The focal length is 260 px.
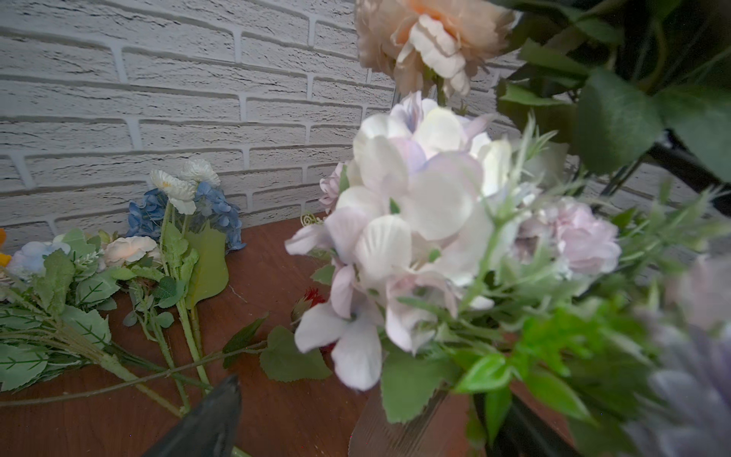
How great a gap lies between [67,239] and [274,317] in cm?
26.5

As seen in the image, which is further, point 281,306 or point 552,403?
point 281,306

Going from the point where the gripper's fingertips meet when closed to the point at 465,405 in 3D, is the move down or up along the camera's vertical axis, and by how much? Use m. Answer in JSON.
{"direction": "down", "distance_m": 0.050}

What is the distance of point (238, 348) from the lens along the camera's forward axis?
1.076 ft

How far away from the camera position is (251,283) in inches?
17.67

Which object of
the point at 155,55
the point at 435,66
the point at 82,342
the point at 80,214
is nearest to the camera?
the point at 435,66

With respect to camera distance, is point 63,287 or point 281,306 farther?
point 281,306

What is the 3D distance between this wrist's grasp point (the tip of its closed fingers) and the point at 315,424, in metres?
0.252

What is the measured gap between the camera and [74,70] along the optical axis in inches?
13.62

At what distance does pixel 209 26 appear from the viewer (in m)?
0.409

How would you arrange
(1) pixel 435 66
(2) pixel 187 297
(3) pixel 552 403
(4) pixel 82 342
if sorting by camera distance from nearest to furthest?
1. (3) pixel 552 403
2. (1) pixel 435 66
3. (4) pixel 82 342
4. (2) pixel 187 297

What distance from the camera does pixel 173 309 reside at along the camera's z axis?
36.5 cm

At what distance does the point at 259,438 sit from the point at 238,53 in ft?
1.778

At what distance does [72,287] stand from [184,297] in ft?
0.369

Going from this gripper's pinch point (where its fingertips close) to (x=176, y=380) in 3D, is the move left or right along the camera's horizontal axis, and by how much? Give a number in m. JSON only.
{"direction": "left", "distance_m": 0.207}

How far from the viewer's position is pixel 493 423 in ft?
0.255

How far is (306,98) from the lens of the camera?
0.560 metres

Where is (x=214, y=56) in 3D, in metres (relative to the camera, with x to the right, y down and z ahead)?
(-0.244, -0.282, 0.431)

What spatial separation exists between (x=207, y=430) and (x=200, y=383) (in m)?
0.271

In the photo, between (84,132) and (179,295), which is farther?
(84,132)

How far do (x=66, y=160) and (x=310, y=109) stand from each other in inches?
16.25

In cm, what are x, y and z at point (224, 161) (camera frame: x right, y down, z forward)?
(-27.3, -14.0, 51.7)

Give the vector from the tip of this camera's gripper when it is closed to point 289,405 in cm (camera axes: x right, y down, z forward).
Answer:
(-8.3, 13.7, 20.7)

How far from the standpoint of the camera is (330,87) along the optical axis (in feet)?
1.911

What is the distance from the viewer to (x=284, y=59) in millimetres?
497

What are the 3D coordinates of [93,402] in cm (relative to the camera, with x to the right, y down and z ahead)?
(-28.7, 16.8, 27.5)

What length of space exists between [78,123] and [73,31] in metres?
0.110
